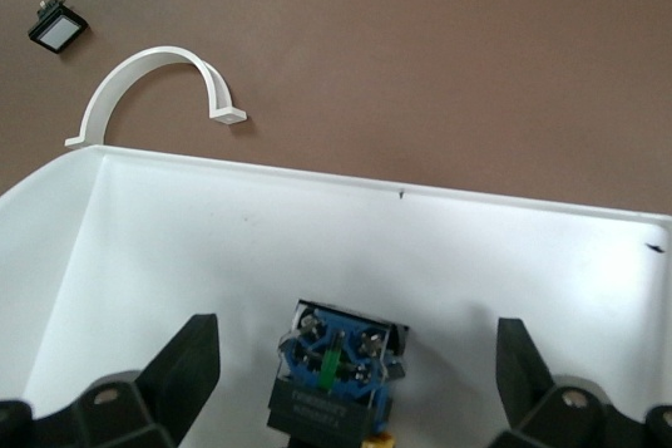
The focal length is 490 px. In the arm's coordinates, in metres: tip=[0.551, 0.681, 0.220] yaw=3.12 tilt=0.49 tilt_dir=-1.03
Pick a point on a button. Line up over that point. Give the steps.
Button: at (335, 367)
Going straight down, the gripper lands at: (362, 329)
Offset right in the picture ≈ -0.007 m
Offset up in the picture ≈ -0.010 m
Picture right, in the arm's axes = (cos(yaw), sin(yaw)) = (cos(3.12), sin(3.12)) = (-1.000, 0.022)
Picture up, in the arm's axes = (-sin(yaw), cos(yaw)) = (-0.022, -1.000)
Move = offset right · picture right + offset up · picture up = -0.007 · (-1.000, 0.022) + (-0.010) · (-0.022, -1.000) = (0.007, 0.010) m
Target = tip + move = (0.551, 0.681) + (0.007, 0.010) = (0.558, 0.691) m
Distance to move = √(0.007² + 0.010²) = 0.012 m
Lined up to begin with (within 0.02 m)? 0.012 < 0.02, so yes
